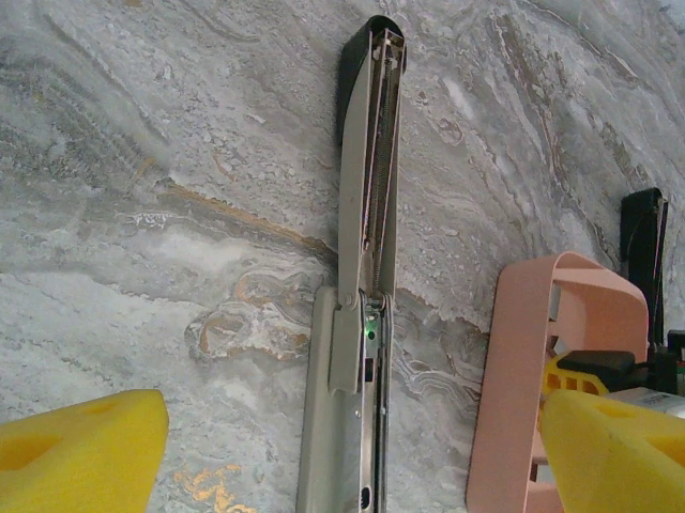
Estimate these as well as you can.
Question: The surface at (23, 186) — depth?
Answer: roughly 5.8 inches

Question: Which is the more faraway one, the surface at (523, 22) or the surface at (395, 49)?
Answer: the surface at (523, 22)

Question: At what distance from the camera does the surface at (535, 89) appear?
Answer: roughly 12.9 inches

